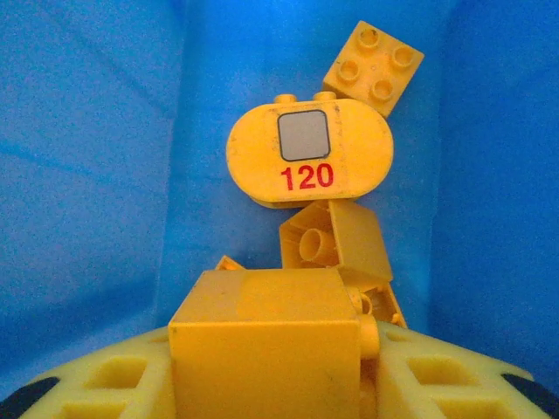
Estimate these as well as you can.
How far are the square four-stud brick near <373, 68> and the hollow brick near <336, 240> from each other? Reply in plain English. Looks like 7.6 centimetres.
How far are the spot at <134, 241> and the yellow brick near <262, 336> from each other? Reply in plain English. Looks like 9.0 centimetres.
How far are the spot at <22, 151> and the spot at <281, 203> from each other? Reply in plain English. Looks like 8.4 centimetres.
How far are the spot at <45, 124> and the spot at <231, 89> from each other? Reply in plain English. Looks like 9.5 centimetres.
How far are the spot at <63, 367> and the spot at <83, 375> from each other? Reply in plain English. Looks like 0.6 centimetres.
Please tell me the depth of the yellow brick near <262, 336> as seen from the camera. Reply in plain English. Approximately 6.8 centimetres.
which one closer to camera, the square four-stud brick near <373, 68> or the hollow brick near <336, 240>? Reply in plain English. the hollow brick
